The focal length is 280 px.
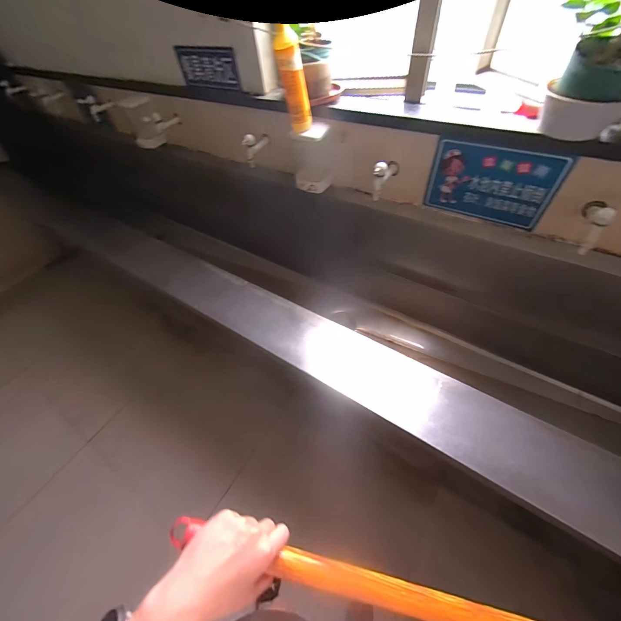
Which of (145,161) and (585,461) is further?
(145,161)

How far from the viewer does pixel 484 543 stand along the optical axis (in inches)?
50.63

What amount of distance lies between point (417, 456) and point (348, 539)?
596mm

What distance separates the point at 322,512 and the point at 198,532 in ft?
5.32

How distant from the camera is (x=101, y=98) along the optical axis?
1364 mm

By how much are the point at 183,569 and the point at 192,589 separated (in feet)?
0.07

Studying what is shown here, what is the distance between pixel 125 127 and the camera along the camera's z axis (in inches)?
56.70

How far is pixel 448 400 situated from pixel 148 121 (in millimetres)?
1525

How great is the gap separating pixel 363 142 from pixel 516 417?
0.89 meters

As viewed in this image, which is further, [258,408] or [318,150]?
[258,408]

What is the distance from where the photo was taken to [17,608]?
4.131 feet

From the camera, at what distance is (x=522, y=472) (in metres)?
0.66

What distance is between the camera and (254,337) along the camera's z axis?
36.64 inches

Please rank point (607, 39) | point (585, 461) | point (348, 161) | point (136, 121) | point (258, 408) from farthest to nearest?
point (258, 408) > point (136, 121) > point (348, 161) > point (585, 461) > point (607, 39)

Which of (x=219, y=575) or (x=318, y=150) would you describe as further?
(x=318, y=150)

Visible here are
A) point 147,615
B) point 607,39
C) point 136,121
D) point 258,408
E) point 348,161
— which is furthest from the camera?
point 258,408

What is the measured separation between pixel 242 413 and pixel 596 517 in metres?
1.50

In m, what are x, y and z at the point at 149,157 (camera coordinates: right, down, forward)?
(-1.018, -0.966, 1.788)

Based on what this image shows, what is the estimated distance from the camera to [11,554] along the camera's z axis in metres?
1.31

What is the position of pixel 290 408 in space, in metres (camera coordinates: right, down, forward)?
(-0.128, 0.621, 1.785)

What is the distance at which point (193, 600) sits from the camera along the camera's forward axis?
253 millimetres

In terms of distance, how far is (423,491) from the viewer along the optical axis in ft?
4.89

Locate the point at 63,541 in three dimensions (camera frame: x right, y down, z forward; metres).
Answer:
(-1.208, 1.132, 1.386)
